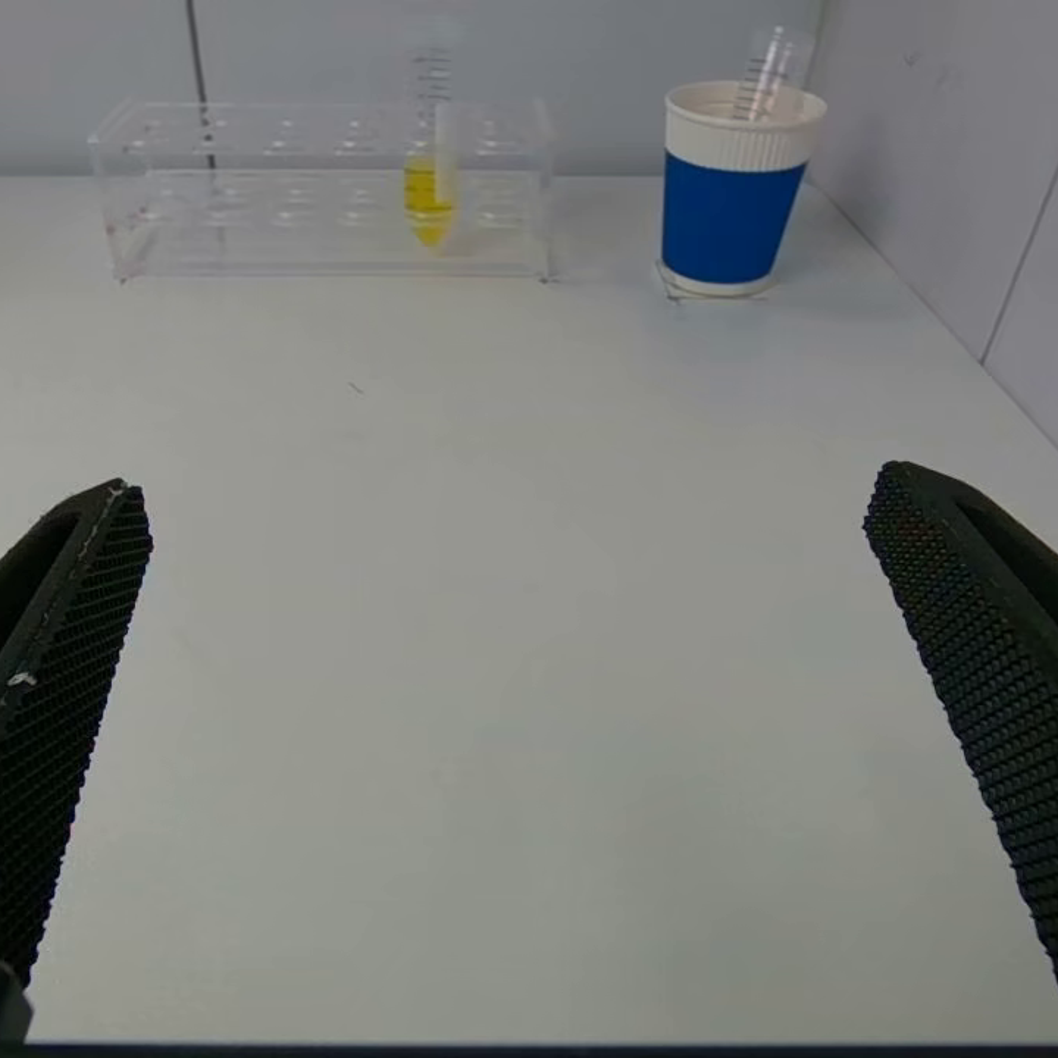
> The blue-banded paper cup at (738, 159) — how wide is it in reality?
Around 6.3cm
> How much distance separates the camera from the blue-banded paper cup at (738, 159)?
Around 45.0cm
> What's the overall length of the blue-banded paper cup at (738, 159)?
Around 9.0cm
